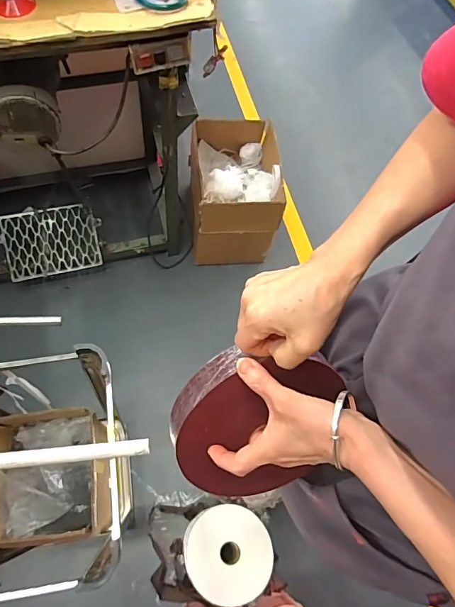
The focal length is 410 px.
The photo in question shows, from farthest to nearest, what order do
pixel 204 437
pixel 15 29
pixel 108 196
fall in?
pixel 108 196 > pixel 15 29 > pixel 204 437

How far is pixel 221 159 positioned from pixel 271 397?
1.235 meters

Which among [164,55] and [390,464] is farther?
[164,55]

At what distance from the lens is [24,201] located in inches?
58.35

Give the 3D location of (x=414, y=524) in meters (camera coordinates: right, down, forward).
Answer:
(0.121, 0.145, 0.281)

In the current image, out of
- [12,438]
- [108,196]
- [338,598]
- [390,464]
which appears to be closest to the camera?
[390,464]

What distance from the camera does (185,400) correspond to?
376mm

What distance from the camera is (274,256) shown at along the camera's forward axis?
1455 mm

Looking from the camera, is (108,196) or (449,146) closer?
(449,146)

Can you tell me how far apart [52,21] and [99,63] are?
0.535m

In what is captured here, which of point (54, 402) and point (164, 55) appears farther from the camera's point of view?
point (54, 402)

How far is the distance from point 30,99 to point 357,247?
0.719 m

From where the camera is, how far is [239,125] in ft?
4.466

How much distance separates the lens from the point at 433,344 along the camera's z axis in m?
0.231

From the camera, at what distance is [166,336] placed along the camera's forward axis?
54.25 inches

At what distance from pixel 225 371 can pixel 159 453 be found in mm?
879

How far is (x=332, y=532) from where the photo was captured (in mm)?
464

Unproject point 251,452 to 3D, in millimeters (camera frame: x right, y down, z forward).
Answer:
(17, 124, 346)

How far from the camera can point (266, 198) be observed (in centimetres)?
130.2

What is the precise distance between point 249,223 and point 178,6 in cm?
62.4

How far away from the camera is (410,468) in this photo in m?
0.296

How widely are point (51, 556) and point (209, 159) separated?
126.2 centimetres

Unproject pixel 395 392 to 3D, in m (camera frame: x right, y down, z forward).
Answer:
(0.109, 0.058, 0.280)
